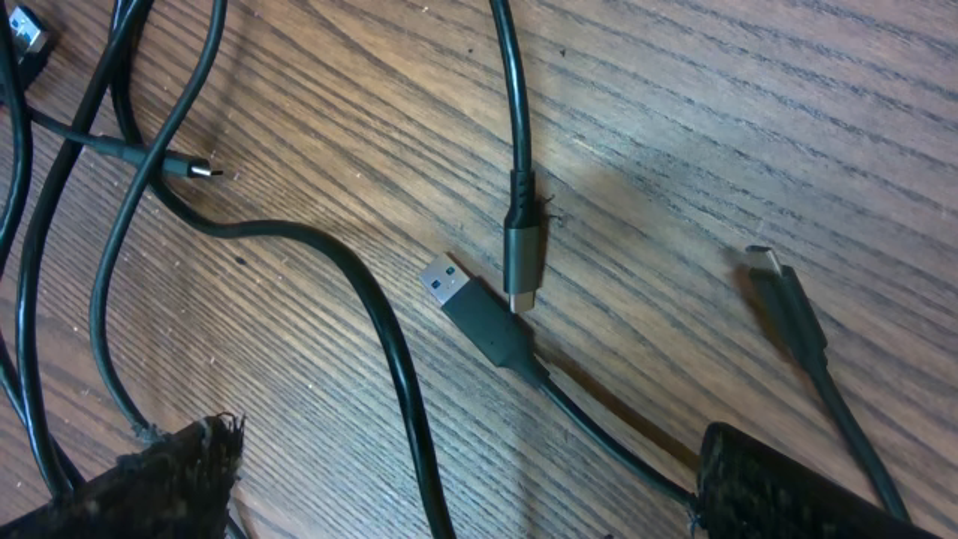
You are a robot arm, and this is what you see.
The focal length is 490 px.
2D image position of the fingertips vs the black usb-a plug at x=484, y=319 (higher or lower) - lower
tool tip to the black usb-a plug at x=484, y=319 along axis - 2 in
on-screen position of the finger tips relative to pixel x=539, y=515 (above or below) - above
